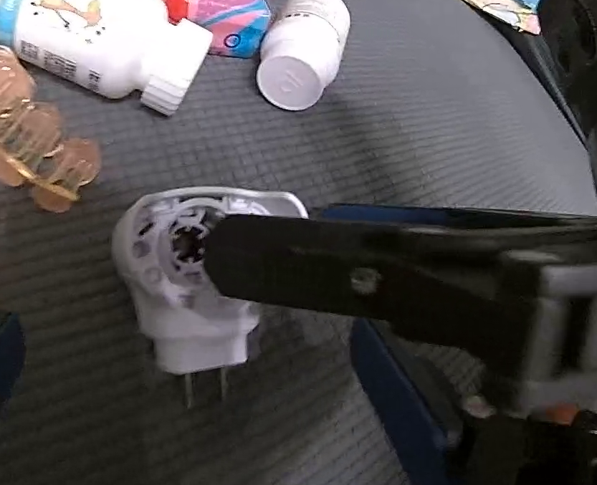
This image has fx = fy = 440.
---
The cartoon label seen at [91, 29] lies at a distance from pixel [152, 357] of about 0.12 m.
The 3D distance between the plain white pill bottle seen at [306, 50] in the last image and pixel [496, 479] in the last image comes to 0.19 m.
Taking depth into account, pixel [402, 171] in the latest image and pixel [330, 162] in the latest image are 0.06 m apart.
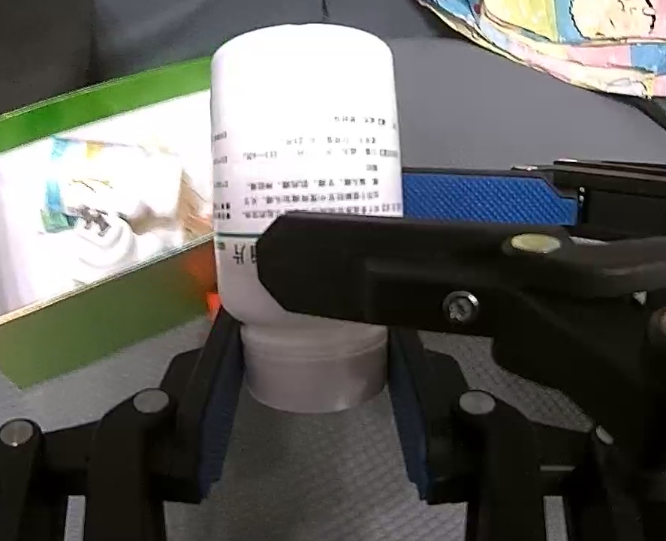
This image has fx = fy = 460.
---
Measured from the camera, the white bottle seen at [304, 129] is 0.09 m away.
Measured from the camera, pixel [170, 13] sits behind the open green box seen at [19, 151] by 0.16 m.
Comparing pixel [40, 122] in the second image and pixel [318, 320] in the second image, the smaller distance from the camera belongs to pixel [318, 320] in the second image.
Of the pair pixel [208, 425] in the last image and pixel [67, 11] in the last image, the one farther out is pixel [67, 11] in the last image.
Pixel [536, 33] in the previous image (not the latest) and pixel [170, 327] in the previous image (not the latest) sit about 0.80 m from each other.
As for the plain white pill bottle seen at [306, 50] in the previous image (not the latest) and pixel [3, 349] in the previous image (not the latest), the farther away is the plain white pill bottle seen at [306, 50] in the previous image (not the latest).
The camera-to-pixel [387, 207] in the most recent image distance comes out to 0.10 m.
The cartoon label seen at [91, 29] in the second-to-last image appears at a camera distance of 0.13 m.
